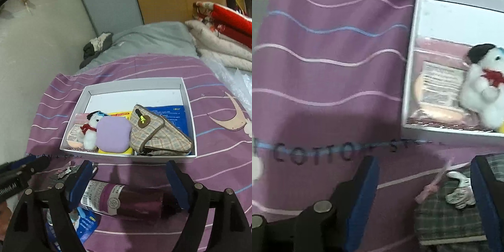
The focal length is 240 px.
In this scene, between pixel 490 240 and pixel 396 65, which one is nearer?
pixel 490 240

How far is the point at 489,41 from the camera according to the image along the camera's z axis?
0.25m

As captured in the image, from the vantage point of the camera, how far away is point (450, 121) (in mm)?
197

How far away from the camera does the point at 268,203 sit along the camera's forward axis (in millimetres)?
157

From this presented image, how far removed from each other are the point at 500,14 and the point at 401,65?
0.17 meters

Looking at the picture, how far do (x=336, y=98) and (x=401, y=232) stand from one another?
0.12m

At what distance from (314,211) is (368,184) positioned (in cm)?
3.0

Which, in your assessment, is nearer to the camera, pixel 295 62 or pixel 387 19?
pixel 295 62

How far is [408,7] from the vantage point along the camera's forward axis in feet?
0.84

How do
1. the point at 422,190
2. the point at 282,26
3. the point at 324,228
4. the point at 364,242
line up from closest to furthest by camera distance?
1. the point at 324,228
2. the point at 364,242
3. the point at 422,190
4. the point at 282,26

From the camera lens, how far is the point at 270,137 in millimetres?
172

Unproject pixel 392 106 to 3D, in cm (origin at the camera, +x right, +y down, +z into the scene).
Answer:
(1.3, -1.7, 21.3)

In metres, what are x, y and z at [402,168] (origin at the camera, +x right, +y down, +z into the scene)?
(0.019, 0.035, 0.193)

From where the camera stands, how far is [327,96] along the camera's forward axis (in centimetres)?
20.1

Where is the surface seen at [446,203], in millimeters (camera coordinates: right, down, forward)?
(44, 53, 152)

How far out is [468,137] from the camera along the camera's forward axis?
0.611ft

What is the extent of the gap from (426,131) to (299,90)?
0.11 meters

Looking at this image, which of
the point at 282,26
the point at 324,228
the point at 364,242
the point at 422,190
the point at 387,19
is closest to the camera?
the point at 324,228

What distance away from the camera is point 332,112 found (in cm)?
19.2

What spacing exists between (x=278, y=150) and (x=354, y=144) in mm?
59

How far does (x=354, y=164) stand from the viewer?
0.18 meters

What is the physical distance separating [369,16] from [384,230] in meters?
0.21
